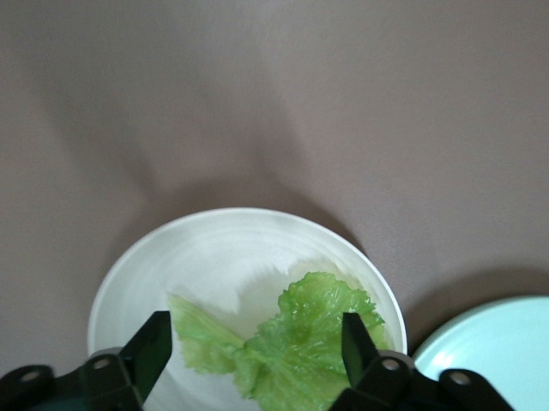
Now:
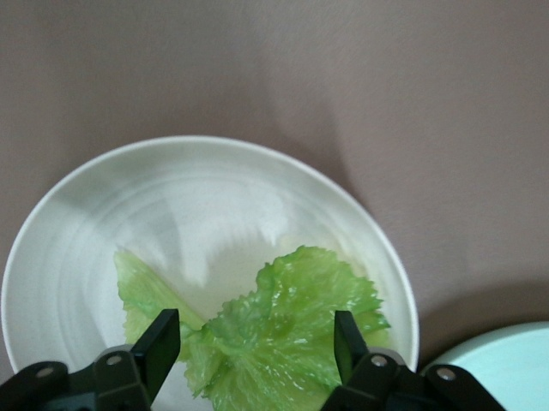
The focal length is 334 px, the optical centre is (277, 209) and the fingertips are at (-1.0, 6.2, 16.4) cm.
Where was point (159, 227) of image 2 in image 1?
[197, 273]
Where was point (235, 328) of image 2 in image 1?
[268, 342]
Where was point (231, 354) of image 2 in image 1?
[267, 361]
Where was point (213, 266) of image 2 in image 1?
[242, 297]
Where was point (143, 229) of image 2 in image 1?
[185, 277]
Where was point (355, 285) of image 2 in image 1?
[352, 296]
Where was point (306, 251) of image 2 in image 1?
[312, 276]
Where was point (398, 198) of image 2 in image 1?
[375, 223]
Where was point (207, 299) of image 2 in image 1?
[242, 322]
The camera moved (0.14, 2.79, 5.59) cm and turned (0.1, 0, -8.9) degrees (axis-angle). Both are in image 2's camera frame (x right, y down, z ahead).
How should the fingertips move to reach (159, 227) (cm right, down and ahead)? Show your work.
Match in image 1: (197, 273)
Lens distortion: small
With the camera's turn undone = (197, 273) rotated by (-0.1, 0, 8.9) degrees = (188, 260)
Parallax in y = 260 - 227 = 33 px
Pixels from centre = 260 - 209 = 51 px
Depth = (focal length * move down - pixels from centre * move ahead) / parallax = (334 * 2.79 - 51 * 5.59) / 33 = (931.86 - 285.09) / 33 = 646.77 / 33 = 19.6 cm
Right of the camera = (x - centre x) * depth / focal length = (159 - 277) * 19.6 / 334 = -6.9 cm
Down from the camera = (y - centre y) * depth / focal length = (227 - 209) * 19.6 / 334 = 1.1 cm
From the fingertips = (right, down, depth) - fingertips = (-6.9, 1.1, 19.6) - (-1.0, 6.2, 16.4) = (-5.9, -5.1, 3.2) cm
Would the fingertips close on that exact spot? no
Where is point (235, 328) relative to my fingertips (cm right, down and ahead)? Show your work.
Match in image 1: (268, 342)
Lens distortion: small, but the parallax is too slight for a reliable depth
Depth ~ 17.8 cm
Right of the camera = (x - centre x) * depth / focal length = (235 - 277) * 17.8 / 334 = -2.2 cm
Down from the camera = (y - centre y) * depth / focal length = (328 - 209) * 17.8 / 334 = 6.3 cm
From the fingertips = (right, down, depth) - fingertips = (-2.2, 6.3, 17.8) - (-1.0, 6.2, 16.4) = (-1.2, 0.1, 1.4) cm
Would the fingertips close on that exact spot? maybe
